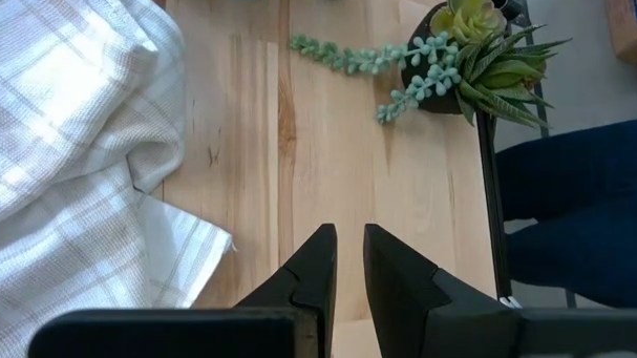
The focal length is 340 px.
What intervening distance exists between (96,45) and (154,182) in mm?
87

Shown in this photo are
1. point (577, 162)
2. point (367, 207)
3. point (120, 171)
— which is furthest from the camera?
point (577, 162)

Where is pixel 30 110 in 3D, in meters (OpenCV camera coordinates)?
(-0.162, -0.038, 0.193)

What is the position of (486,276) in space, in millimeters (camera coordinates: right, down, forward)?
(174, 101, 345)

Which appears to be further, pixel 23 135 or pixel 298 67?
pixel 298 67

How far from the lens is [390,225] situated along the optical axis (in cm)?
30.9

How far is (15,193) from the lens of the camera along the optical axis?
18.4 centimetres

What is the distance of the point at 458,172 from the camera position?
0.35 metres

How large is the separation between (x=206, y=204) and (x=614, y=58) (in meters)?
3.11

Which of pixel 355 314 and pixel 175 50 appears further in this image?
pixel 355 314

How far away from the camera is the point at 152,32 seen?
0.22m

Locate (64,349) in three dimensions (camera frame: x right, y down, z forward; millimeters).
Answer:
(-27, 18, 36)

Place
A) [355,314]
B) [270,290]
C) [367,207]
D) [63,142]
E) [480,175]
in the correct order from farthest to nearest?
1. [480,175]
2. [367,207]
3. [355,314]
4. [63,142]
5. [270,290]

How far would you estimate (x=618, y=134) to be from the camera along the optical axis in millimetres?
572

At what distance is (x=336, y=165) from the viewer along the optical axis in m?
0.30

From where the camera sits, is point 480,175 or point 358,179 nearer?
point 358,179

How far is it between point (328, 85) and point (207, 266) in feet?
0.59

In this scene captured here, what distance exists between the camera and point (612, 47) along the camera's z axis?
2.31 meters

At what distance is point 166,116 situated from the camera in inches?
8.21

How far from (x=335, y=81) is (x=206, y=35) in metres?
0.11

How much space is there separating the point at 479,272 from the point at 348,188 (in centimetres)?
16.9

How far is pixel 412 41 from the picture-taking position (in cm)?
29.7

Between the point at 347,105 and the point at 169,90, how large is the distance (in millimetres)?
153
